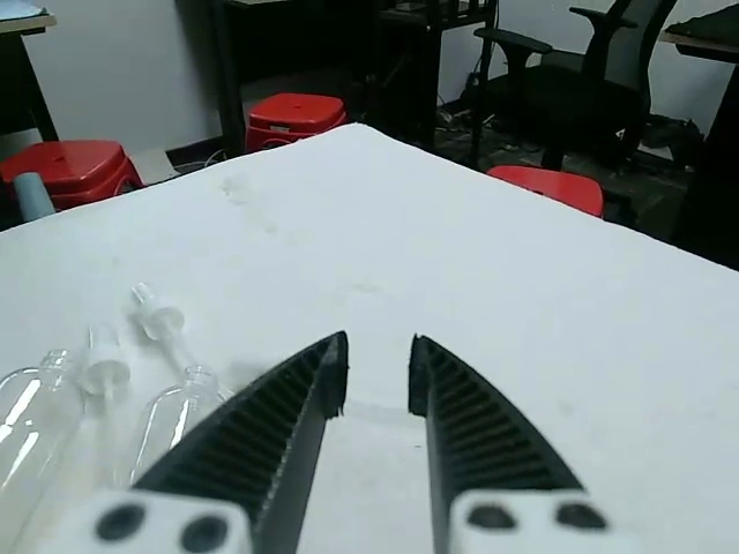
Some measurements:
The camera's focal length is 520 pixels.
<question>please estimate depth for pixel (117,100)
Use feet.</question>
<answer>6.3 feet</answer>
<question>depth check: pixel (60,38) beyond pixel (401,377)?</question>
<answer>yes</answer>
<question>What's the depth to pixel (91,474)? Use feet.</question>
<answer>0.8 feet</answer>
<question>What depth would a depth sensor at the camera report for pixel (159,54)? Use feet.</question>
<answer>6.4 feet</answer>
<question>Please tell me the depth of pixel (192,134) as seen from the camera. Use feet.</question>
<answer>7.1 feet</answer>
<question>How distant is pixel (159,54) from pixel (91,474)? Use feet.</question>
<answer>6.6 feet</answer>
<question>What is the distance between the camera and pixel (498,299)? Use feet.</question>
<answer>1.2 feet</answer>
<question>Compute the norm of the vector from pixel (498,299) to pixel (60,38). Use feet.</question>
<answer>6.3 feet</answer>
